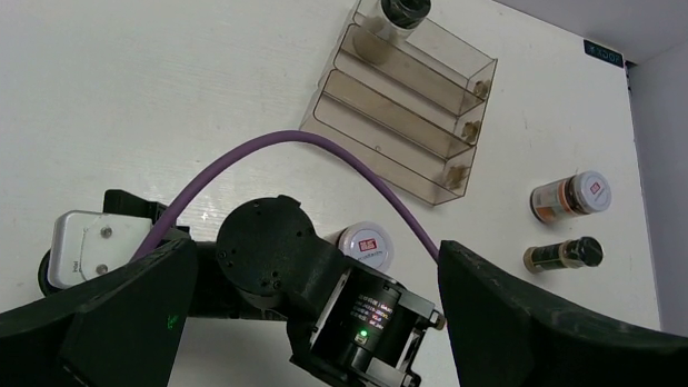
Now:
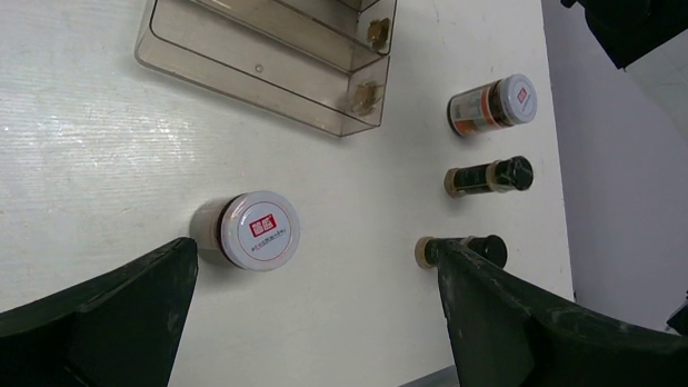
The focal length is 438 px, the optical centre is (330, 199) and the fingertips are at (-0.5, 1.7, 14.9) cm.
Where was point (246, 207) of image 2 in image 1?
[357, 230]
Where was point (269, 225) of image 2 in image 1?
[371, 245]
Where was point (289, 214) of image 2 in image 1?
[386, 241]
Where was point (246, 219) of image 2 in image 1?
[356, 238]
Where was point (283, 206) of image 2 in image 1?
[383, 235]
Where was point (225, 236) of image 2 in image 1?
[341, 247]
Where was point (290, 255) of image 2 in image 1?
[385, 269]
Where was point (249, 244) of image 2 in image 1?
[357, 255]
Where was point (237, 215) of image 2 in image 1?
[351, 234]
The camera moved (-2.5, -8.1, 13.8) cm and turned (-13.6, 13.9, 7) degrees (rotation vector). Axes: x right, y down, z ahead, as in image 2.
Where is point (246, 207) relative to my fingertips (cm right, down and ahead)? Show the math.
Match in image 1: (357, 230)
Lens distortion: small
With the camera's turn undone = (357, 230) rotated by (13.6, -13.9, -7) degrees = (246, 128)
Shift in y = 128 − 207 = -79 px
Pixels from centre = 128 − 199 = -71 px
Depth = (focal length × move down − pixels from centre × move ahead) / shift = (438 × (-8.1) − (-71) × 13.8) / (-79) = (-3547.8 − (-979.8)) / (-79) = -2568 / (-79) = 32.5 cm
Right of the camera = (x − centre x) × depth / focal length = (246 − 330) × 32.5 / 438 = -6.2 cm
Down from the camera = (y − centre y) × depth / focal length = (207 − 199) × 32.5 / 438 = 0.6 cm
Offset = (right, down, depth) − fingertips = (-6.2, 0.6, 32.5) − (-0.5, 1.7, 14.9) = (-5.7, -1.1, 17.6) cm
Is that point where the fingertips would close? no
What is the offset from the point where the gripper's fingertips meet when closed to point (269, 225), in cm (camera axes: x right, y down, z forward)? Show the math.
Match in image 1: (371, 245)
Lens distortion: small
With the camera's turn undone = (371, 245) rotated by (13.6, -13.9, -7) degrees = (263, 141)
Shift in y = 141 − 225 = -84 px
Pixels from centre = 141 − 199 = -58 px
Depth = (focal length × move down − pixels from centre × move ahead) / shift = (438 × (-8.1) − (-58) × 13.8) / (-84) = (-3547.8 − (-800.4)) / (-84) = -2747.4 / (-84) = 32.7 cm
Right of the camera = (x − centre x) × depth / focal length = (269 − 330) × 32.7 / 438 = -4.6 cm
Down from the camera = (y − centre y) × depth / focal length = (225 − 199) × 32.7 / 438 = 1.9 cm
Offset = (right, down, depth) − fingertips = (-4.6, 1.9, 32.7) − (-0.5, 1.7, 14.9) = (-4.1, 0.2, 17.8) cm
Is that point where the fingertips would close? no
